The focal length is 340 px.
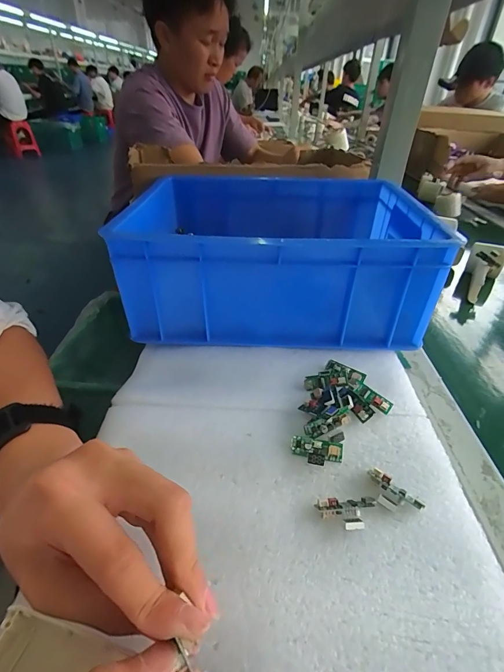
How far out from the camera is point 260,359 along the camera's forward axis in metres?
0.36

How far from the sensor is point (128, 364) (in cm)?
103.7

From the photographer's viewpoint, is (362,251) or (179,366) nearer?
(362,251)

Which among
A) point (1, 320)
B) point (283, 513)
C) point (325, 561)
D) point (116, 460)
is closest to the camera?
point (116, 460)

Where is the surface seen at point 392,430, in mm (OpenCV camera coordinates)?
(115, 78, 282)

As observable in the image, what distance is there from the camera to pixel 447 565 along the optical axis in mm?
204

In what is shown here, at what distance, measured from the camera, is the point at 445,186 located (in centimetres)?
107.6

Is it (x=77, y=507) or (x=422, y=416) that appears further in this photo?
(x=422, y=416)

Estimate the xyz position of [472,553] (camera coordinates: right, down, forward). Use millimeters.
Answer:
(133, 132, 209)

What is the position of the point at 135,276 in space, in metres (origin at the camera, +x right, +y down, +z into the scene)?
(-0.116, -0.059, 0.342)

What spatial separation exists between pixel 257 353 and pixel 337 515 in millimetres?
186

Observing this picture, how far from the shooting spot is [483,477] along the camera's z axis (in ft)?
0.95

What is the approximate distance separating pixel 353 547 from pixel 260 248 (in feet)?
0.79

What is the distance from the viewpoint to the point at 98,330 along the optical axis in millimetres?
1085

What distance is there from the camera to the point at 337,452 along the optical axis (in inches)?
10.11

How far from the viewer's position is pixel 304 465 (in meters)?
0.26

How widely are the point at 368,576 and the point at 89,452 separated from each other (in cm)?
17.0

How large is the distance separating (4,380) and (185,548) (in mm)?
230

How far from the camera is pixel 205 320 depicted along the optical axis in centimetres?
37.1

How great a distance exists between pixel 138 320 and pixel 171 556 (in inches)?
10.40

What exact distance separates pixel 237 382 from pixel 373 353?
0.506 feet

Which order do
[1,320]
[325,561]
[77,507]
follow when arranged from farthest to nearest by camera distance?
[1,320] > [325,561] > [77,507]

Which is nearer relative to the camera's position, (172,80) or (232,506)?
(232,506)
